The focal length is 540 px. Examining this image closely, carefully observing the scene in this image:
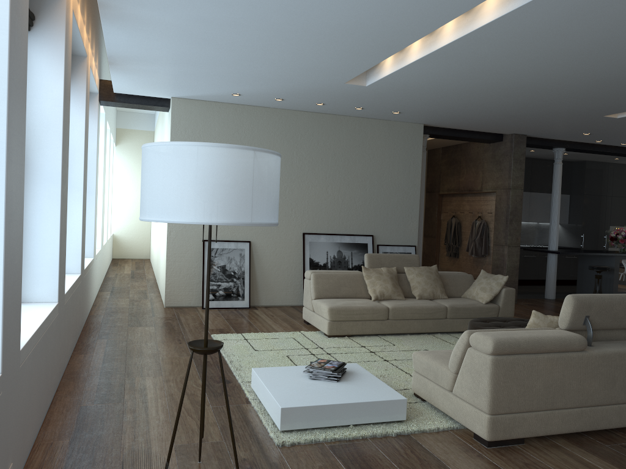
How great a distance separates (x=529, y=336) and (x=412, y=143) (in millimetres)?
5765

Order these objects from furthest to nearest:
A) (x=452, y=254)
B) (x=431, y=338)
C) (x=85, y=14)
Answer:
(x=452, y=254) → (x=431, y=338) → (x=85, y=14)

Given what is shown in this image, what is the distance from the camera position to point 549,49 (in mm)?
4865

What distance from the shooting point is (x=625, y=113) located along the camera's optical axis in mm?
7629

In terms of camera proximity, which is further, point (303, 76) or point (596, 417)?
point (303, 76)

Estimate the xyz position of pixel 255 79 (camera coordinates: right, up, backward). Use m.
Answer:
(-0.68, 1.84, -6.41)

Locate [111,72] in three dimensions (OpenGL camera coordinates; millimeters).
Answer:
(-2378, 1916, -6399)

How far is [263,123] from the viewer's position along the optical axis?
8.08 meters

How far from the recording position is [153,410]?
3802 millimetres

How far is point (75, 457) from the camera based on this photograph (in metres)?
3.05

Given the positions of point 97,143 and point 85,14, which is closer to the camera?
point 85,14

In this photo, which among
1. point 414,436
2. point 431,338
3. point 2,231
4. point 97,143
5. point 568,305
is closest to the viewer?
point 2,231

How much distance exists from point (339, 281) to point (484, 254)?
4362mm

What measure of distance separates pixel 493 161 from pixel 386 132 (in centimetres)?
252

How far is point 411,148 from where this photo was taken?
887 cm

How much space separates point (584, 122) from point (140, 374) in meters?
7.22

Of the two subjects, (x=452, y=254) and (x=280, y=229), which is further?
(x=452, y=254)

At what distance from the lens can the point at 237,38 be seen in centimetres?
494

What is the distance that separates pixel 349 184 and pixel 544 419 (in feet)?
18.0

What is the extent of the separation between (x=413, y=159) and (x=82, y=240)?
17.4ft

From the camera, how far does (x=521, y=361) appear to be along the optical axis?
3444mm

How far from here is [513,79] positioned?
5906 mm

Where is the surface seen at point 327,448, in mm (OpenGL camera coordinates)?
(88, -1309, -3311)
